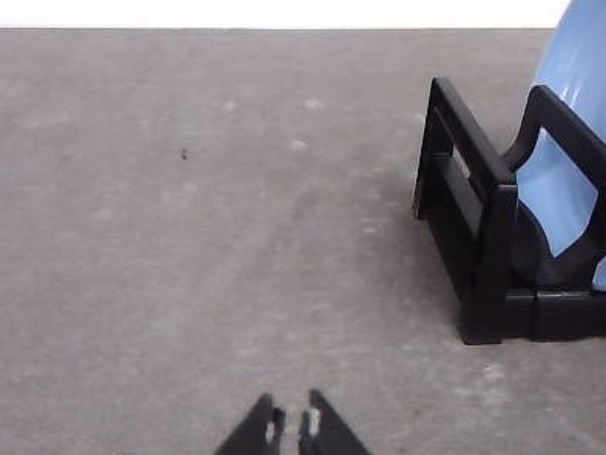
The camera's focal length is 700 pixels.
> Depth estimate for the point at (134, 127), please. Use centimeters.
49.7 cm
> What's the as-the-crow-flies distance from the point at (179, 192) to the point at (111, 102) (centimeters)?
15.5 cm
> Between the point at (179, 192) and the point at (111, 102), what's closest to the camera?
the point at (179, 192)
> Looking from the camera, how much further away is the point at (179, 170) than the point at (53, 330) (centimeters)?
13.5 cm
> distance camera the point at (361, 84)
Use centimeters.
58.2 cm
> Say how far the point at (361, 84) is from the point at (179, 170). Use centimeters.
20.4 cm
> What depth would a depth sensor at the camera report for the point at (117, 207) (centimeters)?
40.2 cm
